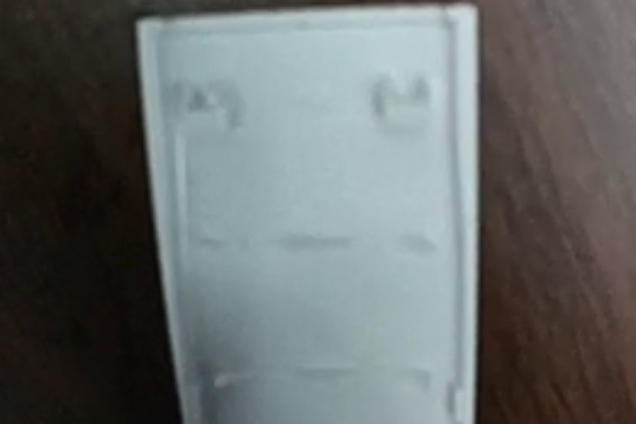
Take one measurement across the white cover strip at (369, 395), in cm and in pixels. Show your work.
Physical span ≈ 3.0 cm
Edges: (181, 395), (473, 395)
Span in the image = 473 - 181 = 292 px
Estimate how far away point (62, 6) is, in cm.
7.1
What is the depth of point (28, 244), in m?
0.078
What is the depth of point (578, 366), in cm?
8.1
